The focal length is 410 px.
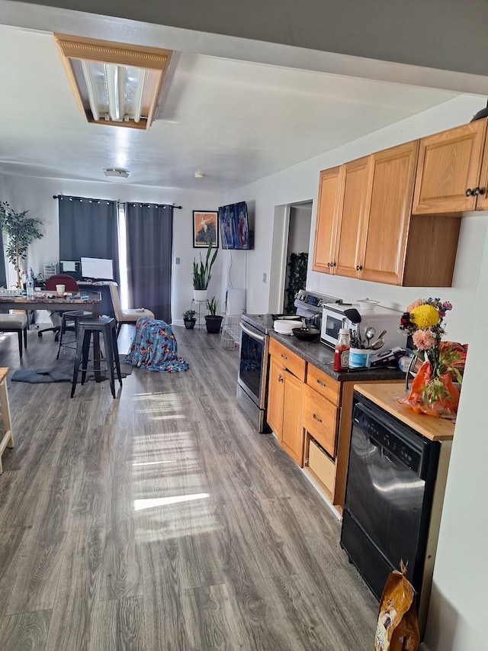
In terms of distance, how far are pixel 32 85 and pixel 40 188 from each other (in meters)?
4.82

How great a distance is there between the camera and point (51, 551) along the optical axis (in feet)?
6.57

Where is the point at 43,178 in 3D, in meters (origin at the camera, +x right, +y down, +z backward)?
(-3.26, -2.40, -6.65)

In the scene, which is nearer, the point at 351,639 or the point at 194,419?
the point at 351,639

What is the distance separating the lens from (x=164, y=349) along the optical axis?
16.4 ft

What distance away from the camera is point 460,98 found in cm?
222

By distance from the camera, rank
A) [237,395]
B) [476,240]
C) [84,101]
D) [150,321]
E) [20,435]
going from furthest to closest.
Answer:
[150,321], [237,395], [20,435], [84,101], [476,240]

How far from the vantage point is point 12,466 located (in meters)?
2.72

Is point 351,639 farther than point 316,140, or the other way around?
point 316,140

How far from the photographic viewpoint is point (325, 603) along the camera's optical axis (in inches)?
70.1

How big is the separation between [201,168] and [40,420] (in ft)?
10.9

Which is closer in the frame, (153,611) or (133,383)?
(153,611)

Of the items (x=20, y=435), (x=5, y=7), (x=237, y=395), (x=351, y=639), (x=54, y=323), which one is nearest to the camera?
(x=5, y=7)

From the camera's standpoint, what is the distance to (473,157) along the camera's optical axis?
177 centimetres

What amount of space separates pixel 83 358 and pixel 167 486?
2129mm

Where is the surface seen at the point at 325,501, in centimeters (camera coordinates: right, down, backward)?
(50, 107, -249)

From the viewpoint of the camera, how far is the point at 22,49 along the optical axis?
196cm

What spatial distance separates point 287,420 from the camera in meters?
2.89

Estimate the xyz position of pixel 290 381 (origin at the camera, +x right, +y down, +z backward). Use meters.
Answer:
(0.33, 0.39, -2.83)

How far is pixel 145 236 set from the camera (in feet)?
23.7

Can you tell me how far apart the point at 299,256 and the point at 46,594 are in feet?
13.5

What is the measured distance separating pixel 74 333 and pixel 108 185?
2.64 m

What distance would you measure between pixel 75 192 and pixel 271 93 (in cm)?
548
